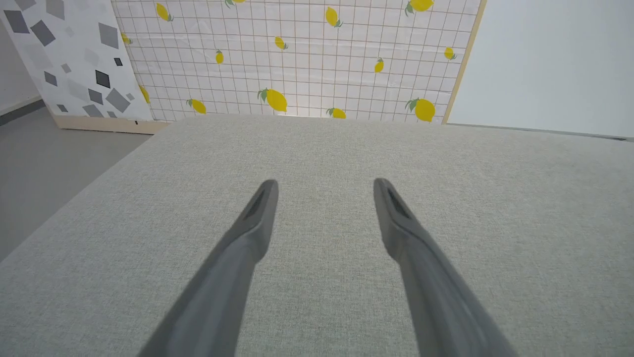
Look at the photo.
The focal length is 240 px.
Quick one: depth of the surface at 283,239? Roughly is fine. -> Around 24 centimetres.
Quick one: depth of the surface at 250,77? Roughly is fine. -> Around 96 centimetres.
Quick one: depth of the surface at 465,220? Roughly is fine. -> Around 26 centimetres.
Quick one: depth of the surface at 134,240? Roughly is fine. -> Around 23 centimetres.
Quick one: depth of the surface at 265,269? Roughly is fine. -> Around 21 centimetres.
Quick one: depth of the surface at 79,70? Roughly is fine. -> Around 100 centimetres.
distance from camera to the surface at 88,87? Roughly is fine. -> The camera is 105 centimetres from the surface at 88,87.
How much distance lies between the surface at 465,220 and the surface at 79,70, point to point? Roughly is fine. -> Approximately 149 centimetres.
